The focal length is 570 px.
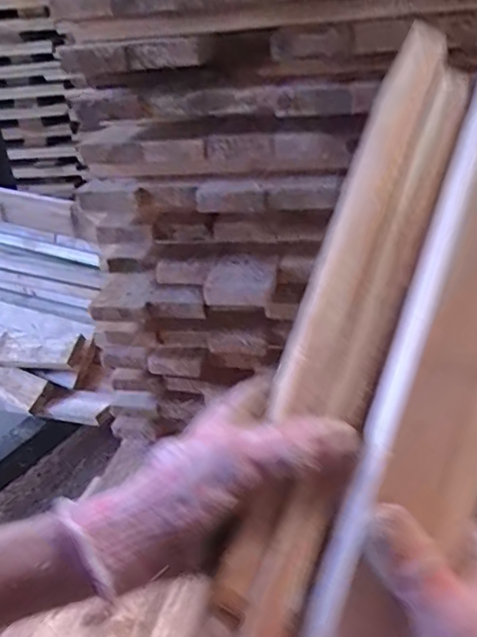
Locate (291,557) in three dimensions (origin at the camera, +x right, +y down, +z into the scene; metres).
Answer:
(0.027, 0.120, 0.270)

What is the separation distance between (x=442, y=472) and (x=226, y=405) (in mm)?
133

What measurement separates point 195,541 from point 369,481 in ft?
0.30

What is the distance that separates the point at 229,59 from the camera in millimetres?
568

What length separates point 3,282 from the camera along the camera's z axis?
1.15 metres

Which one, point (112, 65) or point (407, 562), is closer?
point (407, 562)

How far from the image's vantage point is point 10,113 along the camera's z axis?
6.409 feet

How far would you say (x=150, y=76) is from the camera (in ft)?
1.81

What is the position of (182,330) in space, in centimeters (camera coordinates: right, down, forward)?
(-6.1, 1.7, 63.7)

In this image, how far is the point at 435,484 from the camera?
26.9cm

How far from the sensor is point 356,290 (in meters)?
0.32

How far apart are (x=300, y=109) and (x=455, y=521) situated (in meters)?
0.36

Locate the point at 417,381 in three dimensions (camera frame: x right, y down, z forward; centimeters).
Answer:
(8.4, 3.1, 26.7)

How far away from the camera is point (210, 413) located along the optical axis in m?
0.34

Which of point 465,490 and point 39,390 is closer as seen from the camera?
point 465,490

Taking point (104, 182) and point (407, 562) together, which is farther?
point (104, 182)

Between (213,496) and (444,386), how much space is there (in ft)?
0.40

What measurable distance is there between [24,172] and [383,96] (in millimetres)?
1848

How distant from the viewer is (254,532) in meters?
0.28

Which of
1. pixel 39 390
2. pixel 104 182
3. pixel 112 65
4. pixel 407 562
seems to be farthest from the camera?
pixel 39 390

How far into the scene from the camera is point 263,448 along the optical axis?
0.888 feet

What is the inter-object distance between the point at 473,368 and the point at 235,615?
6.63 inches

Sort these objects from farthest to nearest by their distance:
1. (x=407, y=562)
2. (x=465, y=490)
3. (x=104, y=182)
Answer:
(x=104, y=182) > (x=465, y=490) > (x=407, y=562)
